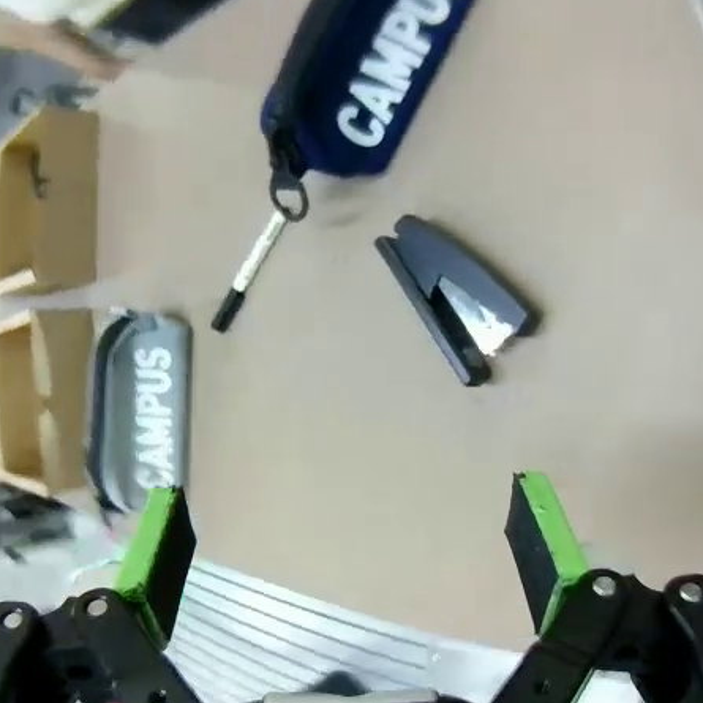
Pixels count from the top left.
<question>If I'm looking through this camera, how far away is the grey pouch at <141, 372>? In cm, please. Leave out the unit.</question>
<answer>56.8</answer>
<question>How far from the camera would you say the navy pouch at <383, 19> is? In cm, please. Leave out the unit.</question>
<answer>35.0</answer>
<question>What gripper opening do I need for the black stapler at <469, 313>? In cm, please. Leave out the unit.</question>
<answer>5.3</answer>
